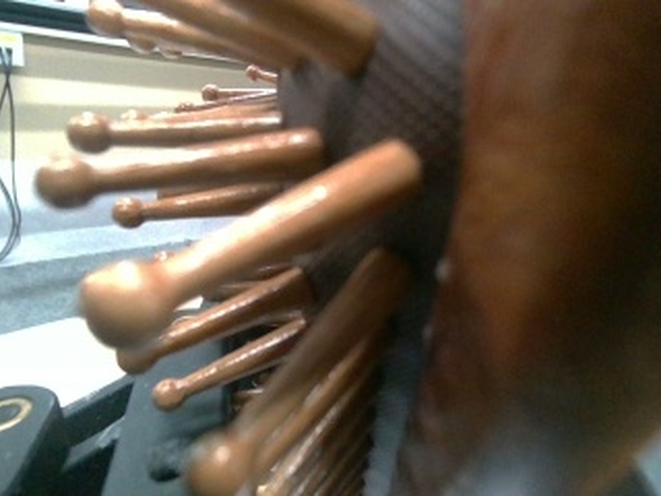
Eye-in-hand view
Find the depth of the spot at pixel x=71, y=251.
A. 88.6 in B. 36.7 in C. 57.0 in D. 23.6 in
C. 57.0 in
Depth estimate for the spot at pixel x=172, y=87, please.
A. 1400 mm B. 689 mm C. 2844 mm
A. 1400 mm
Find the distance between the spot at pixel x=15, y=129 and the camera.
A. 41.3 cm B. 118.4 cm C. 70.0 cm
B. 118.4 cm
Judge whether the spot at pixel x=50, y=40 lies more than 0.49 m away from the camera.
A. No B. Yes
B. Yes
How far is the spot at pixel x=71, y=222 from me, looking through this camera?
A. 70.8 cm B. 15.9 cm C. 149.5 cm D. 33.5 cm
C. 149.5 cm
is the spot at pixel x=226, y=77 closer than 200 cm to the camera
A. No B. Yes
B. Yes
